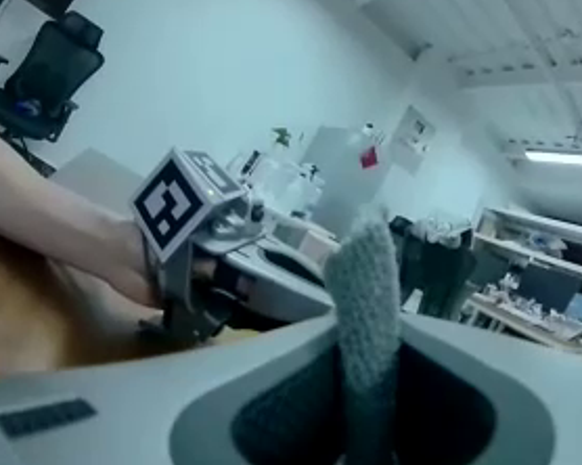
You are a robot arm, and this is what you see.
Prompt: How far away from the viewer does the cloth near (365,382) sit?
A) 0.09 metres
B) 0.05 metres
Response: A)

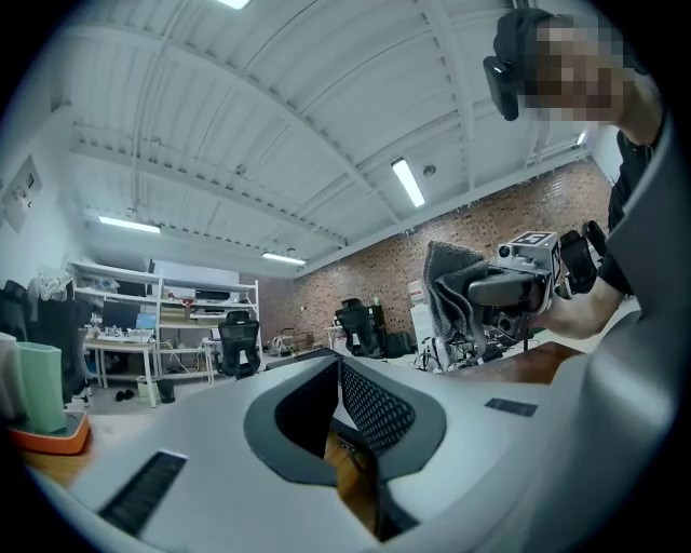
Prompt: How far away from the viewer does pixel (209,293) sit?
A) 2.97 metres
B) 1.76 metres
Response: A)

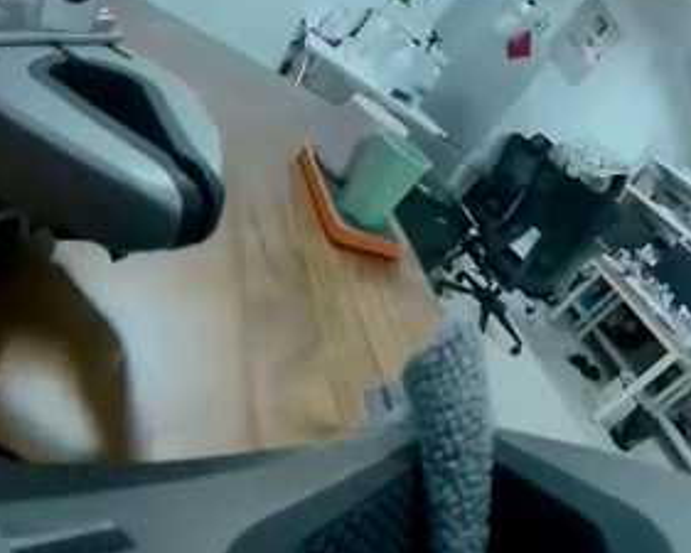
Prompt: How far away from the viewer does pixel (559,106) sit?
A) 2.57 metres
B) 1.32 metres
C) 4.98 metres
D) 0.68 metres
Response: A)

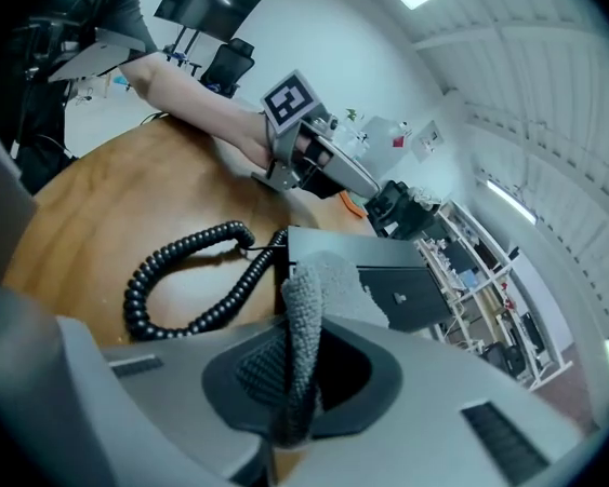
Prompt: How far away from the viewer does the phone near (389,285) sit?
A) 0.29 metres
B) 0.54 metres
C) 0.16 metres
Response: C)

